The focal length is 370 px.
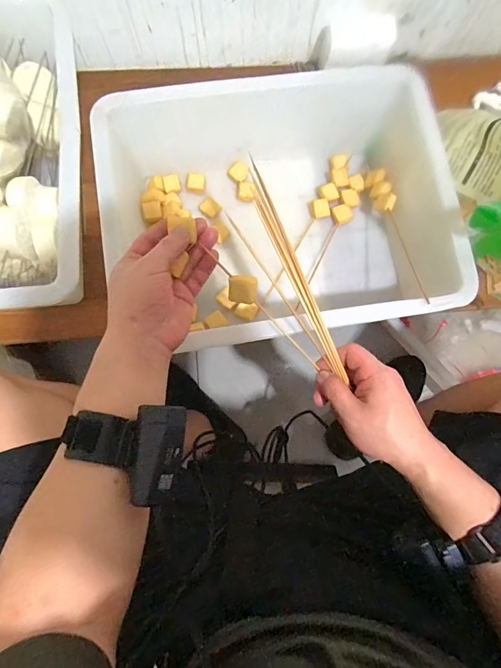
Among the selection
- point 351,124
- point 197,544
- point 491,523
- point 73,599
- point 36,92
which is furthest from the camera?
point 351,124

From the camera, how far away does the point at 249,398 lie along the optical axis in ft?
2.62

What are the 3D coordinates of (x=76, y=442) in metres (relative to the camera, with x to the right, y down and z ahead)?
(-0.130, 0.081, 0.279)

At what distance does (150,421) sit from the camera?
27.3cm

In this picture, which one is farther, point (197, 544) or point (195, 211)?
point (195, 211)

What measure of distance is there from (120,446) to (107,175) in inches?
12.24

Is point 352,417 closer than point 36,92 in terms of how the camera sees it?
Yes

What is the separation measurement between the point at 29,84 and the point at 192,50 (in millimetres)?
246

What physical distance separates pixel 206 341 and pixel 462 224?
32.2 cm

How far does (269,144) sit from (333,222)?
0.14m

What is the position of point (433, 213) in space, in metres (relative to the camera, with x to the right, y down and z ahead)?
(0.227, -0.150, 0.464)

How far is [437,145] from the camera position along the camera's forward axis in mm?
451

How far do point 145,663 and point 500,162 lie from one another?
61.1cm

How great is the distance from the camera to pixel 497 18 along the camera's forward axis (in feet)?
1.83

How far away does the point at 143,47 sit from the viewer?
562 mm

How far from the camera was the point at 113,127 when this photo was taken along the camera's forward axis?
0.46 meters

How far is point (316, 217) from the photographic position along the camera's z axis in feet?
1.78

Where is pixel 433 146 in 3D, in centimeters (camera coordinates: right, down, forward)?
(22.2, -22.8, 45.5)

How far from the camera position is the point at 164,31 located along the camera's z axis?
54.1 centimetres

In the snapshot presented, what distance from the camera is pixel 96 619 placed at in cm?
24.4

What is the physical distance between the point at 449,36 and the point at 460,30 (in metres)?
0.02

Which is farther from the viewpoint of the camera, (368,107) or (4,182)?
(368,107)

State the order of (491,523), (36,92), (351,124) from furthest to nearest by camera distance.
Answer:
(351,124)
(36,92)
(491,523)
